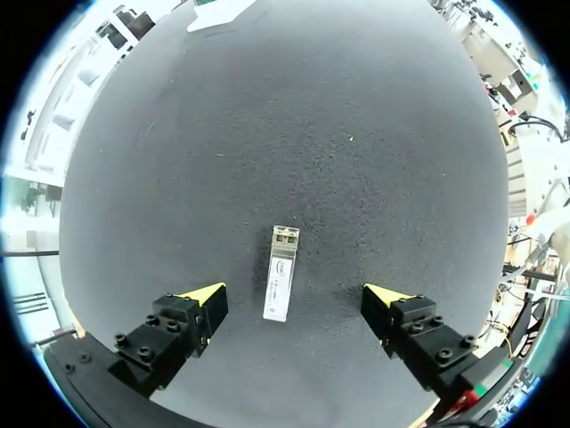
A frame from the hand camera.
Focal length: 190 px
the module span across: 1.4 cm
